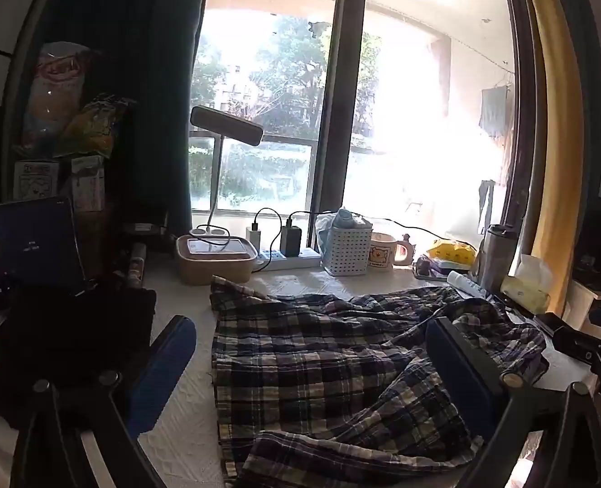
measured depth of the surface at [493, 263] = 0.541 meters
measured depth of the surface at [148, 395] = 0.066 meters
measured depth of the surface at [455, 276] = 0.600 meters
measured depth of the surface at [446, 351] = 0.086 meters
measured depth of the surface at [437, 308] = 0.452 meters
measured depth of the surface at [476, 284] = 0.608 meters
